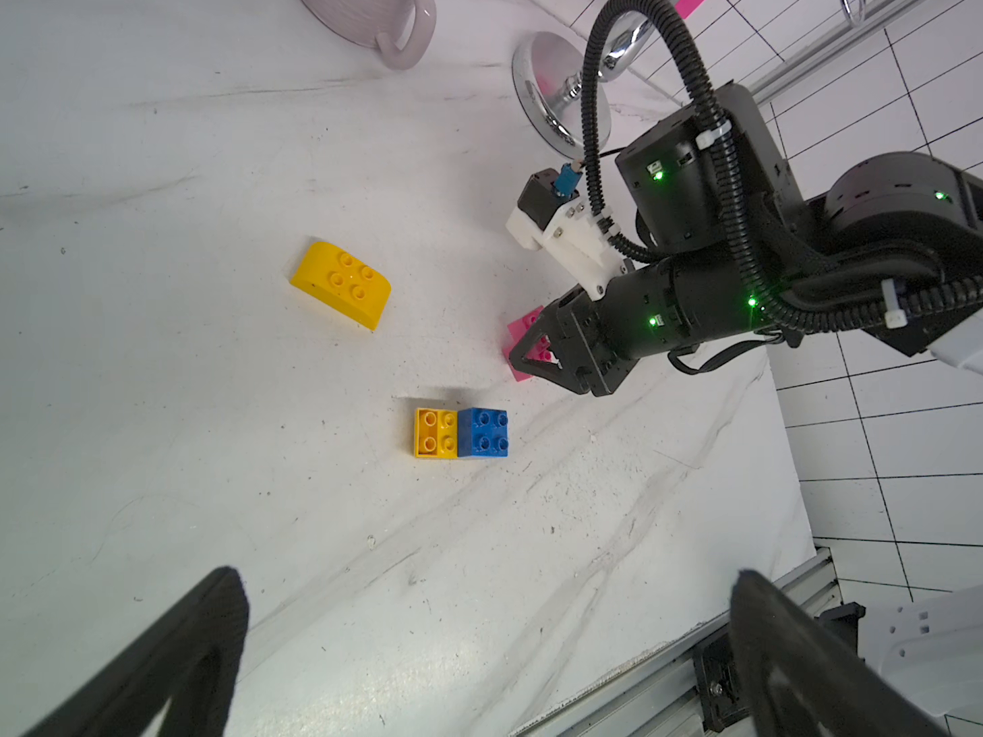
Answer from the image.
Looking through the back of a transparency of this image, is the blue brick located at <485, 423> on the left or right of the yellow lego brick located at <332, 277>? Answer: Left
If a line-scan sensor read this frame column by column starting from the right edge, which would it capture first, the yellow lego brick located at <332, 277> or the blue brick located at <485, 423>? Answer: The blue brick
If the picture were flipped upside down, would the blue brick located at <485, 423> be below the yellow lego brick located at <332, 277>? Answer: No
